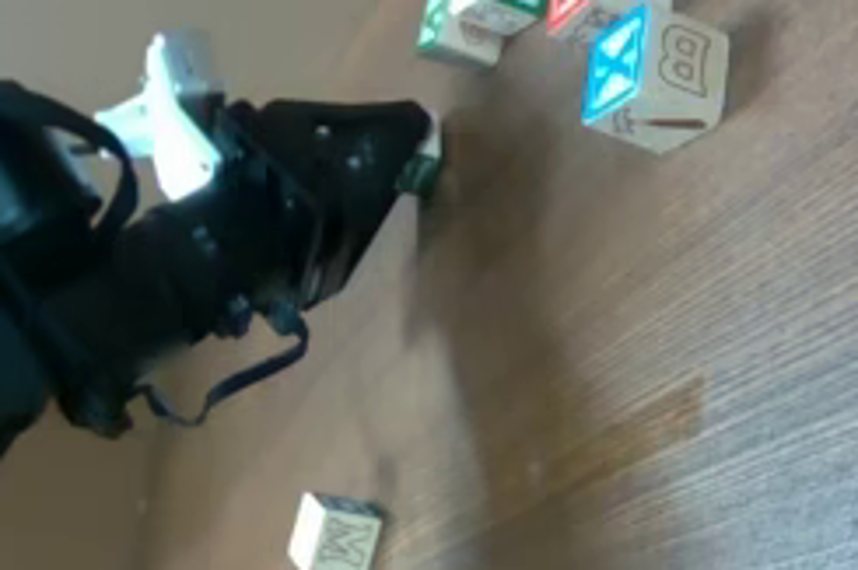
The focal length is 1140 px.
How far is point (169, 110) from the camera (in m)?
0.491
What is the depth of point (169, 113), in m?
0.491
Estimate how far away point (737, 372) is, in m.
0.299
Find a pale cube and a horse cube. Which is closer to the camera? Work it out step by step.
Pale cube: at (337, 522), depth ~ 49.2 cm
Horse cube: at (656, 78), depth ~ 32.3 cm
Compare the depths: 32.3 < 49.2
Closer to the camera: horse cube
